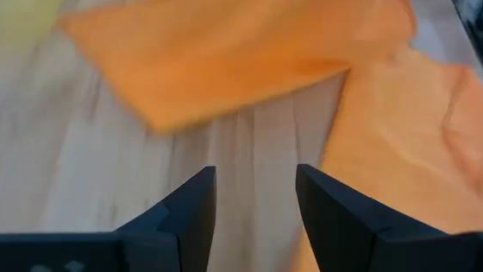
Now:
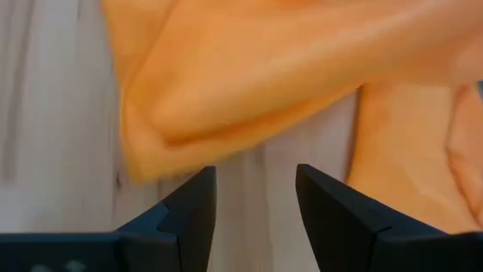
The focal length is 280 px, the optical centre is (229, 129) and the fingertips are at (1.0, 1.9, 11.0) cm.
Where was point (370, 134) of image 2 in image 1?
[351, 111]
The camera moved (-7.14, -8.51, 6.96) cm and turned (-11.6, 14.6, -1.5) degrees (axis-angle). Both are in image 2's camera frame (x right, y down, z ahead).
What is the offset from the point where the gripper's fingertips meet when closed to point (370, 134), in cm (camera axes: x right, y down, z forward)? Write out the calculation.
Match in image 1: (351, 111)
Lens distortion: small
With the camera's turn undone = (351, 111) rotated by (11.6, -14.6, 1.5) degrees = (276, 58)
Shift in x = 276 − 370 = -94 px
Pixels from centre = 276 − 229 = 47 px
Depth = (focal length × move right − pixels from centre × move ahead) / shift = (280 × (-7.14) − 47 × 6.96) / (-94) = (-1999.2 − 327.12) / (-94) = -2326.32 / (-94) = 24.7 cm
Right of the camera = (x − centre x) × depth / focal length = (370 − 229) × 24.7 / 280 = 12.4 cm
Down from the camera = (y − centre y) × depth / focal length = (134 − 129) × 24.7 / 280 = 0.4 cm
From the fingertips = (right, down, depth) − fingertips = (12.4, 0.4, 24.7) − (1.0, 1.9, 11.0) = (11.4, -1.5, 13.7) cm
Is that point where the fingertips would close? no
